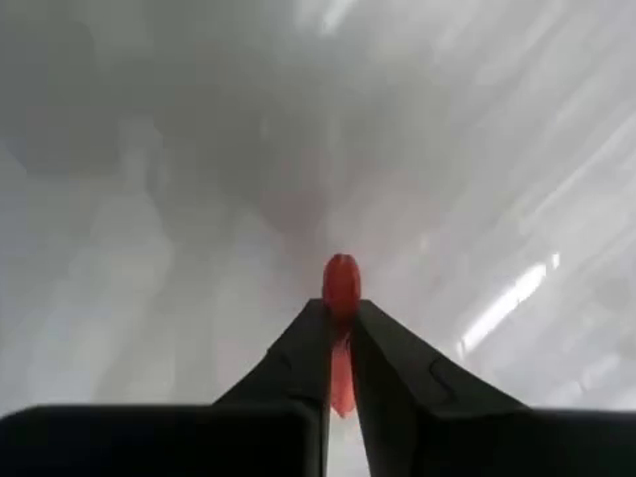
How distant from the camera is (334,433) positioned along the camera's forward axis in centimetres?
19.1

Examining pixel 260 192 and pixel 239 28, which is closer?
pixel 239 28

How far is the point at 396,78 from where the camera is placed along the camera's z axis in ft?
0.326

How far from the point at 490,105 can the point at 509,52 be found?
0.013 meters

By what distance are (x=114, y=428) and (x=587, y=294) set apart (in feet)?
0.579

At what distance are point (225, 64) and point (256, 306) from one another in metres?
0.074

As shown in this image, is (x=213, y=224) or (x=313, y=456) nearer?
(x=313, y=456)

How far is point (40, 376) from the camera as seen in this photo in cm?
13.6

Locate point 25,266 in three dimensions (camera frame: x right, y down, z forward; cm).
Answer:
(-7.7, 0.8, 11.0)

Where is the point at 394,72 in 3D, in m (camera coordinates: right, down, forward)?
(0.017, -0.038, 0.098)

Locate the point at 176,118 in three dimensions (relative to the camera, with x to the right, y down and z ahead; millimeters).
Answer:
(-32, -27, 95)

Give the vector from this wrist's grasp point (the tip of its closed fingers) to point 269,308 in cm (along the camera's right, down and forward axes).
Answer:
(-2.2, 0.3, 2.7)

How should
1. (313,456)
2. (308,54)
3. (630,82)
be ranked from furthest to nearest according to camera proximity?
(630,82), (308,54), (313,456)

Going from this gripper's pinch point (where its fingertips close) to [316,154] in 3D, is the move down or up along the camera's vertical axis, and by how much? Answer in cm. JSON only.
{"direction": "up", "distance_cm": 4.0}

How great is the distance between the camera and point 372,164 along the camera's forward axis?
112 millimetres

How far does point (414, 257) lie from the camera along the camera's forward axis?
0.135 meters

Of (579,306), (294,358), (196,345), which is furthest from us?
(579,306)

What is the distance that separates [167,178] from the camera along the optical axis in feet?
0.338

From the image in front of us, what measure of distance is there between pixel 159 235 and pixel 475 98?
87 millimetres

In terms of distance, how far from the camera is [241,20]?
86 mm

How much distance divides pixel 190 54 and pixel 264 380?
0.066m

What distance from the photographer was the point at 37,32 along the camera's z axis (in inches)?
3.13

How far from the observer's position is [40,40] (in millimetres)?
80

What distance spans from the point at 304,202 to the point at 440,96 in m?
0.043

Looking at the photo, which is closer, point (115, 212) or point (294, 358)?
point (294, 358)

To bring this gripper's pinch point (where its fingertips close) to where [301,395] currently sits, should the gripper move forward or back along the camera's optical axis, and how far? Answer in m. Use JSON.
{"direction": "back", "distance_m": 0.050}

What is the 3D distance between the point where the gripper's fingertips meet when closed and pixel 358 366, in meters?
0.018
